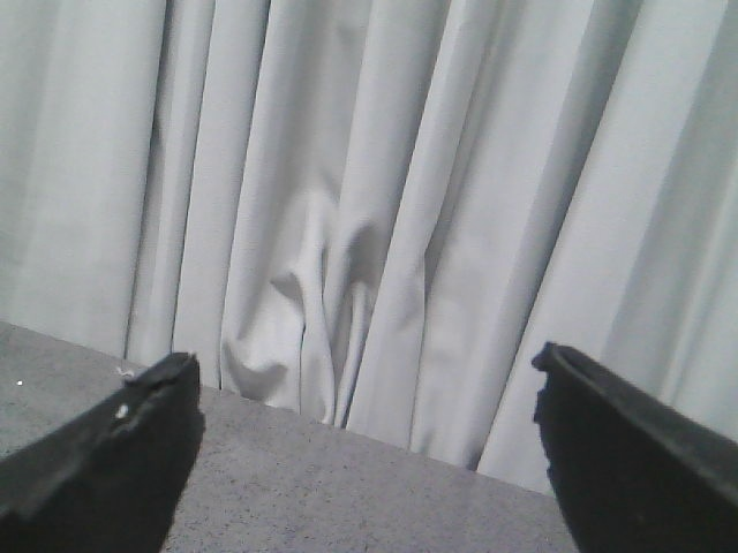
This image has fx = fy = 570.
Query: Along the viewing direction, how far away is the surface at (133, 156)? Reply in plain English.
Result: Seen from the camera, the surface at (133, 156) lies at a depth of 68.9 cm.
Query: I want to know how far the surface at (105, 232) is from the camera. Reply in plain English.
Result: The surface at (105, 232) is at a depth of 71.3 cm.
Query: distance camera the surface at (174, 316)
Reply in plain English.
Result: The z-distance from the camera to the surface at (174, 316) is 70.8 cm.
